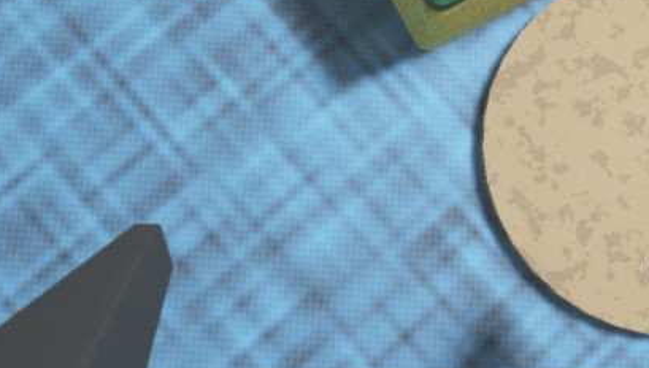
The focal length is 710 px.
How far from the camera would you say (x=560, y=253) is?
0.158 meters

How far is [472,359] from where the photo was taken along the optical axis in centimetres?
16.1

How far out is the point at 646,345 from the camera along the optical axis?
15.8 centimetres

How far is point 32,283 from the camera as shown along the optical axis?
6.62 inches

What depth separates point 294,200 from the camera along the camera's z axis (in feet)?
0.547

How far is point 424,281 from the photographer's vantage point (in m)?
0.163

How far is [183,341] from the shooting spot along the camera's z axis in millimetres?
165

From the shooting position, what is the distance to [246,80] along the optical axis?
0.559ft

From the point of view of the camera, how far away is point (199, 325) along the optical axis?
16.5 cm
